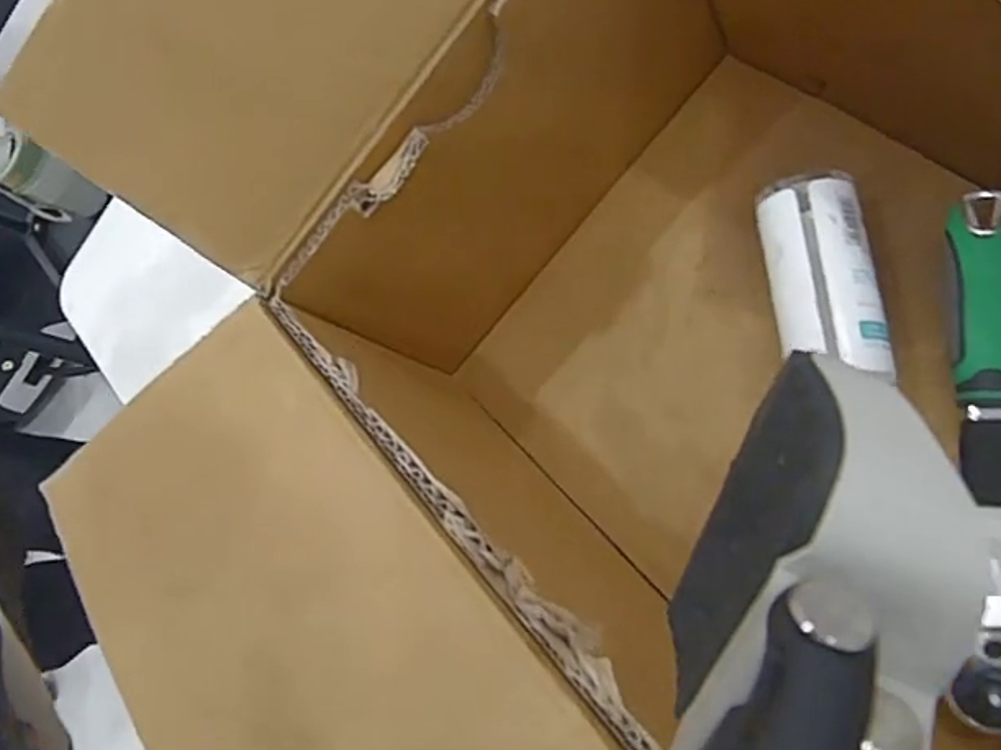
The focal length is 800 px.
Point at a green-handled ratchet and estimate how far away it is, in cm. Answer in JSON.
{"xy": [995, 696], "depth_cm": 26.4}
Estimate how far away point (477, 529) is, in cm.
26.7
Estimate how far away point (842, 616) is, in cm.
7.1
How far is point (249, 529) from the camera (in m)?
0.274
